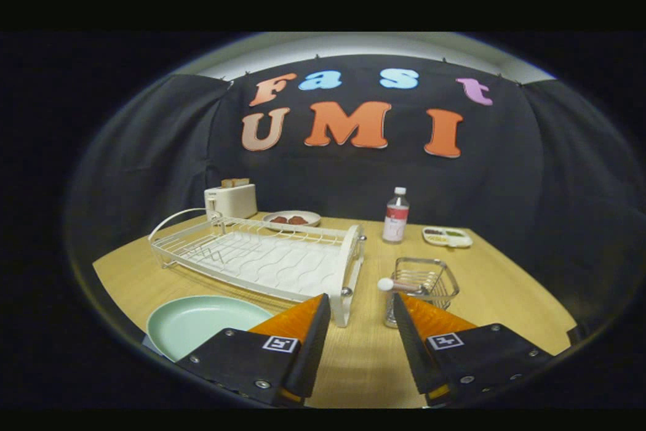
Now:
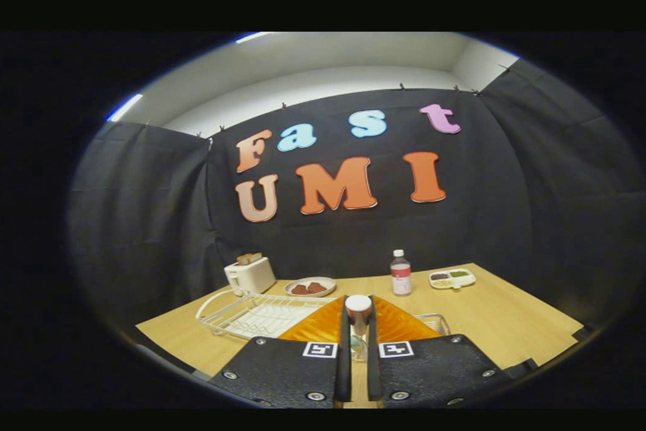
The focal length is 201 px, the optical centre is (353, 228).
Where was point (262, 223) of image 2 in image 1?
[259, 152]
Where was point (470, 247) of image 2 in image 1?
[472, 210]
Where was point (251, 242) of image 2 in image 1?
[243, 172]
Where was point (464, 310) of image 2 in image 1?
[457, 271]
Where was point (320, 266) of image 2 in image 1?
[309, 201]
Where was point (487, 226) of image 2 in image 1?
[493, 196]
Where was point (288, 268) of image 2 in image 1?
[274, 200]
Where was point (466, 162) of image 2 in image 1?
[487, 127]
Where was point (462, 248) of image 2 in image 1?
[463, 208]
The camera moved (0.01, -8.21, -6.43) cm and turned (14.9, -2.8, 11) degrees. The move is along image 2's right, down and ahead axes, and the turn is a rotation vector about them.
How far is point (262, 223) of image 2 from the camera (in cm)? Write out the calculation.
In image 1: (259, 152)
Lens distortion: too large to triangulate
Estimated depth ≈ 96.3 cm
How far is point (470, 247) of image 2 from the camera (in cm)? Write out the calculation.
In image 1: (472, 210)
Lens distortion: too large to triangulate
Estimated depth ≈ 82.1 cm
